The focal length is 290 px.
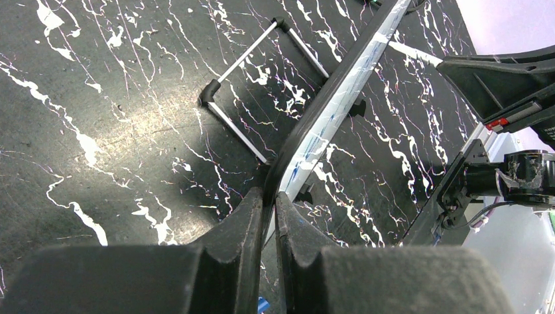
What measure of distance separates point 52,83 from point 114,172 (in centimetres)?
8.5

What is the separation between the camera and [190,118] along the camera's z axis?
285 mm

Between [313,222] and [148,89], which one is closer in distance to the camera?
[148,89]

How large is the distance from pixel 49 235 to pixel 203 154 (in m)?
0.141

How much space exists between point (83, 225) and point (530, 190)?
589mm

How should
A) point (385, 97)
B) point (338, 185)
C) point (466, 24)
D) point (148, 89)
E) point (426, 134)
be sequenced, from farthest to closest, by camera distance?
point (466, 24) → point (426, 134) → point (385, 97) → point (338, 185) → point (148, 89)

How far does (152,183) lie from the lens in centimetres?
26.1

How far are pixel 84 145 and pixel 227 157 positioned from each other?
0.129 metres

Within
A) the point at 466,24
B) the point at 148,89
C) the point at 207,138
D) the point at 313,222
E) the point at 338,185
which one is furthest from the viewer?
the point at 466,24

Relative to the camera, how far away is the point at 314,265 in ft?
0.114

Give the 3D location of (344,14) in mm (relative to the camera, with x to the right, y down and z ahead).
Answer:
(97, -208, 417)

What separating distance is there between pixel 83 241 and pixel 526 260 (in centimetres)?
90.3

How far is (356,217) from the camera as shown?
1.302 feet

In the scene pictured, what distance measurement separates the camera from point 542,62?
28.5 cm

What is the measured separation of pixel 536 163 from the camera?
44.4 centimetres

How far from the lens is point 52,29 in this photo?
0.230 m

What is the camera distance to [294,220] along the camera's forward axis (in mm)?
98

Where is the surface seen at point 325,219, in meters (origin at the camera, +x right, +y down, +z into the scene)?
(0.061, 0.080, 0.366)

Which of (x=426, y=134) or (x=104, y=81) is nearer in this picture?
(x=104, y=81)

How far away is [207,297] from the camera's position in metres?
0.039

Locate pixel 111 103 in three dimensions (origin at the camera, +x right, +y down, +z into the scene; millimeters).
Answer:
(-146, -48, 249)

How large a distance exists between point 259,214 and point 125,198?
19.0 centimetres

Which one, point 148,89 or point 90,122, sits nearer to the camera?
point 90,122
